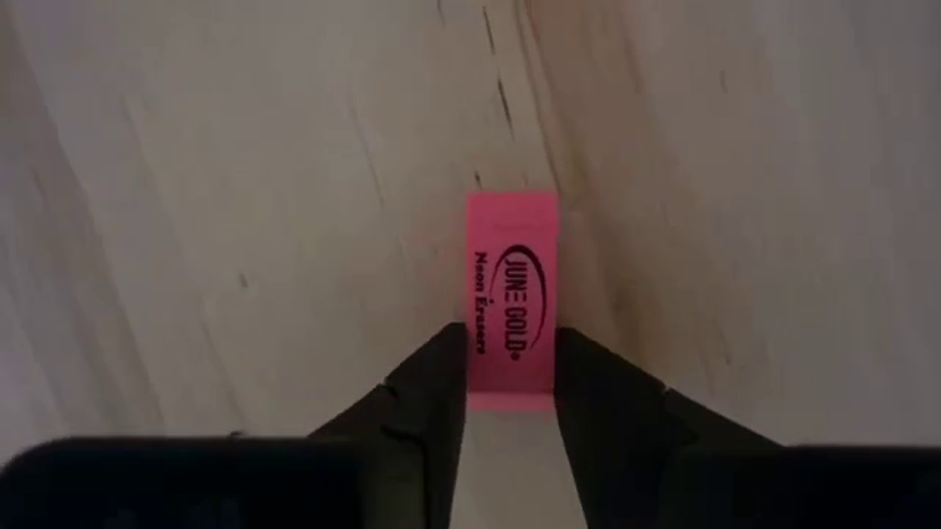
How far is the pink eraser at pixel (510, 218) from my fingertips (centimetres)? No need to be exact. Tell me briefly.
About 3 centimeters straight-line.
